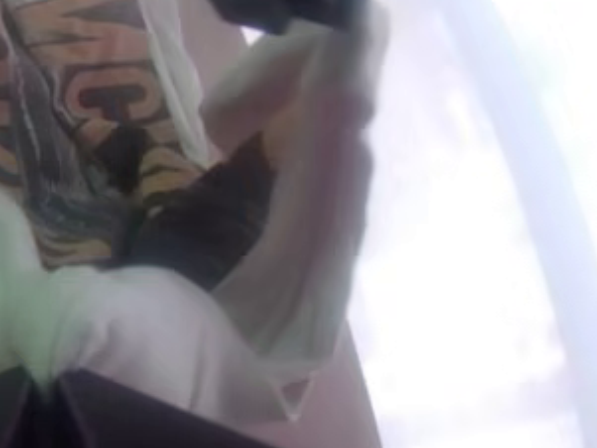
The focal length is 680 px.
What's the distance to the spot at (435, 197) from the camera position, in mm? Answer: 807 mm
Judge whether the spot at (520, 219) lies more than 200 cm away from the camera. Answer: No
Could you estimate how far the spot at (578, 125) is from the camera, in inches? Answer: 28.5 in
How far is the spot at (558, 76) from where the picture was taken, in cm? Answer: 73.1 cm
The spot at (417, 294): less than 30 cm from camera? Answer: No
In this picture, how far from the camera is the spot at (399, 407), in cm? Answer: 82.7 cm
